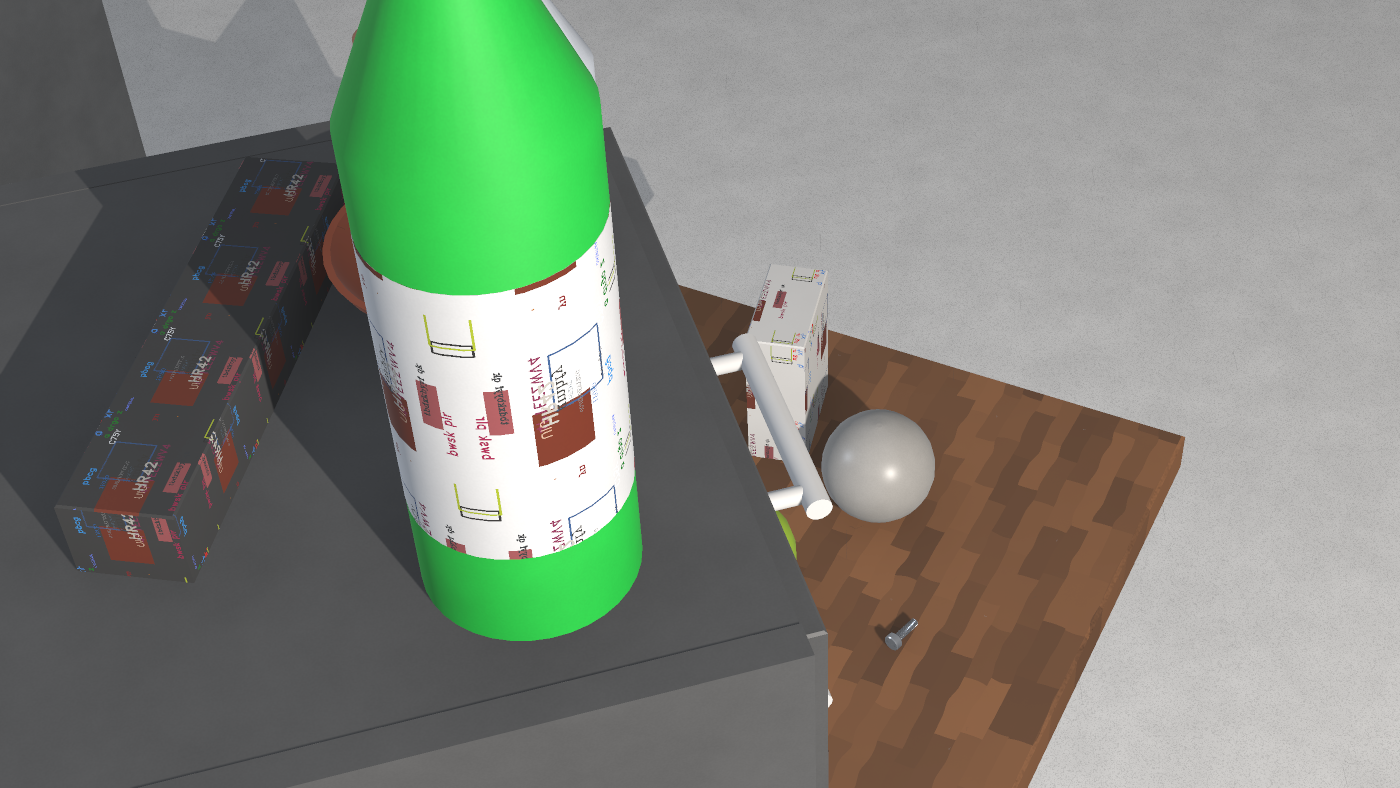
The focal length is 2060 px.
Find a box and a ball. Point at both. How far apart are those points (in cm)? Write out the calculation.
Box: pixel (205, 379), depth: about 73.0 cm
Ball: pixel (878, 466), depth: about 118.1 cm
Gap across the image: about 28.1 cm
Depth gap = 118.1 - 73.0 = 45.1 cm
Total distance = sqrt(gap across the image^2 + depth gap^2) = sqrt(28.1^2 + 45.1^2) = 53.1 cm
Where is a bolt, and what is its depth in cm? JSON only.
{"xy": [903, 632], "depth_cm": 115.6}
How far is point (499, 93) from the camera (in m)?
0.545
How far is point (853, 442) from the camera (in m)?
1.189
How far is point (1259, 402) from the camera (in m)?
2.340
